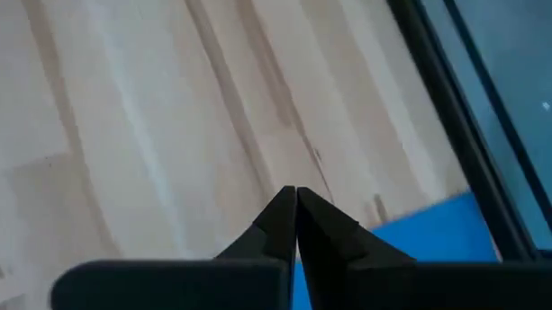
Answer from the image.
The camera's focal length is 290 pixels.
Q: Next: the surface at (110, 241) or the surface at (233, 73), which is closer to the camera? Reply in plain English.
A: The surface at (110, 241), it seems.
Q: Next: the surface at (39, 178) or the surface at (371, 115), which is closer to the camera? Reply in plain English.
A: The surface at (39, 178), it seems.
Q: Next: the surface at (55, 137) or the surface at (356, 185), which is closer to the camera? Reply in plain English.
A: The surface at (55, 137), it seems.
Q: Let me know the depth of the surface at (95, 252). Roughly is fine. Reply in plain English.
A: About 200 millimetres.
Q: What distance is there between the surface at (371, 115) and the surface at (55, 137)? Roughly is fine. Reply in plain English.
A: Looks like 258 millimetres.
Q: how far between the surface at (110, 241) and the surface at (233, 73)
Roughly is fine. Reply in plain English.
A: Roughly 160 millimetres.
